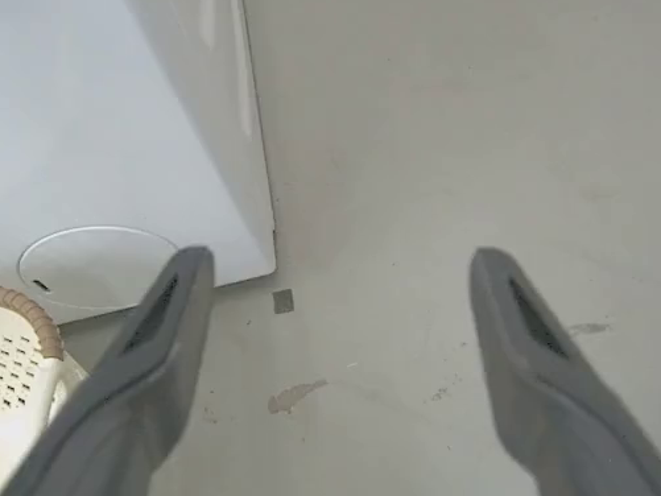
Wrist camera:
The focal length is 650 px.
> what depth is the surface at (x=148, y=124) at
roughly 13.6 in
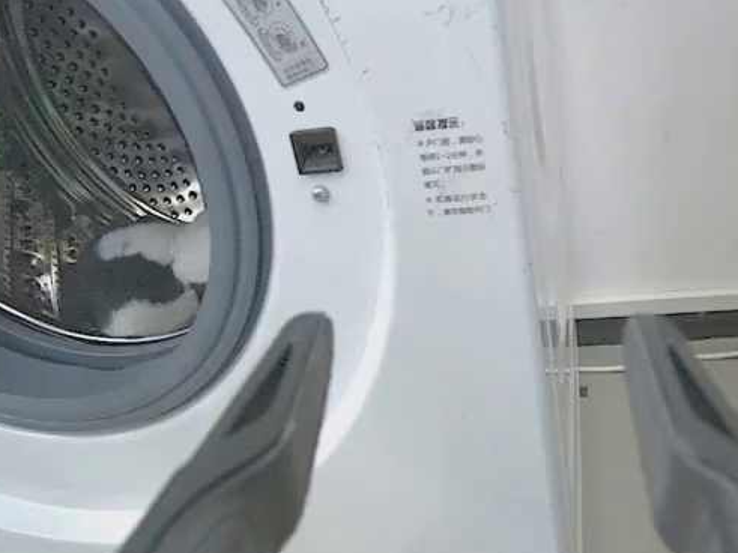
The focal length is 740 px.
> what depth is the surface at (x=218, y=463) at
roughly 3.3 in
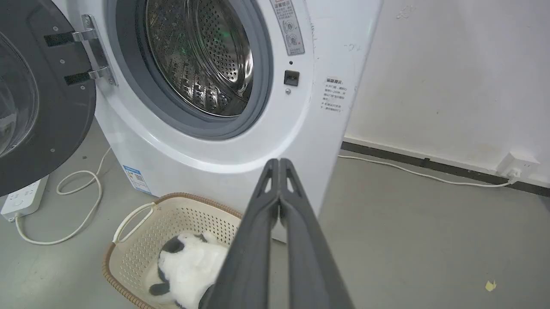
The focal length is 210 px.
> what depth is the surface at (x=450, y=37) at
roughly 23.9 in
